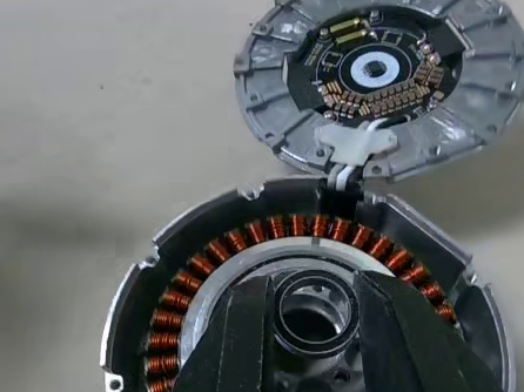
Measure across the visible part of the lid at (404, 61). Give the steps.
Real span: about 9.0 cm
Endpoints: (246, 120), (516, 21)
Span in the image = sqrt((516 - 246)^2 + (120 - 21)^2) = 288 px
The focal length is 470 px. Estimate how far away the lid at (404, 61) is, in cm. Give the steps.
Distance from the camera = focal length * real span / span in the image = 470 * 9.0 / 288 = 14.7 cm
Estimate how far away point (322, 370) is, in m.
0.101
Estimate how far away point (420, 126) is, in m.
0.132
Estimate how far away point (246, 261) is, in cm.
11.2
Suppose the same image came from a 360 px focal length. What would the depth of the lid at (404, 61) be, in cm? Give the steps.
Distance from the camera = focal length * real span / span in the image = 360 * 9.0 / 288 = 11.2 cm
